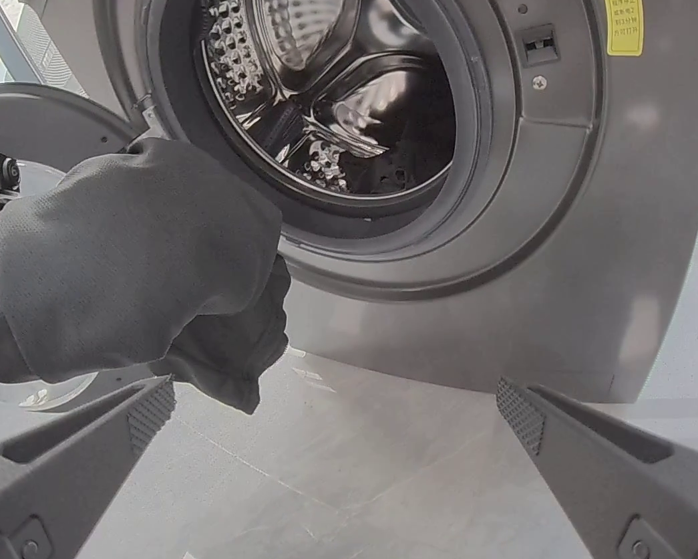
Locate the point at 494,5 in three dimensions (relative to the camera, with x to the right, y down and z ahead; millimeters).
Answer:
(82, -141, 141)

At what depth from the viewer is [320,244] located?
379 millimetres

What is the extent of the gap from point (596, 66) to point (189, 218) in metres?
0.232

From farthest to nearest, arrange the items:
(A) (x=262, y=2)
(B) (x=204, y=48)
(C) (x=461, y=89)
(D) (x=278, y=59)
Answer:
(D) (x=278, y=59) → (A) (x=262, y=2) → (B) (x=204, y=48) → (C) (x=461, y=89)

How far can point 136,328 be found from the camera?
0.480 ft

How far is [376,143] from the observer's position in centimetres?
60.4

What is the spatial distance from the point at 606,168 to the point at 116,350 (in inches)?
11.23

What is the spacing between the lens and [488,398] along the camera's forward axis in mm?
507

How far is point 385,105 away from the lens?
1.742 ft

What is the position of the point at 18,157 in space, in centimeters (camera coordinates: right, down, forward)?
(-35.8, -11.4, 26.4)

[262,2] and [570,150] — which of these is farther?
[262,2]

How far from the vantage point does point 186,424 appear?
713 mm

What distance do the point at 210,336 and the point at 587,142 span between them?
0.294 m

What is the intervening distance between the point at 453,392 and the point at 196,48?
1.921ft

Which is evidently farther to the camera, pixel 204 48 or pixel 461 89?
pixel 204 48

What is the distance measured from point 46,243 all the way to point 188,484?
65.9 cm

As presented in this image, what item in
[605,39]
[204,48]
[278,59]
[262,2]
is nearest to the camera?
[605,39]

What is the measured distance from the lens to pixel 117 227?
14.3cm

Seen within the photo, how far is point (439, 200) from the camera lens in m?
0.263

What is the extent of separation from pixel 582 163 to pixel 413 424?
0.454m

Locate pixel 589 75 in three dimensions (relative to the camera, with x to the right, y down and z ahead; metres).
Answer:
(0.133, -0.102, 0.145)

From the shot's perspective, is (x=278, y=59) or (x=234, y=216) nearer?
(x=234, y=216)

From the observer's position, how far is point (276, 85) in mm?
561
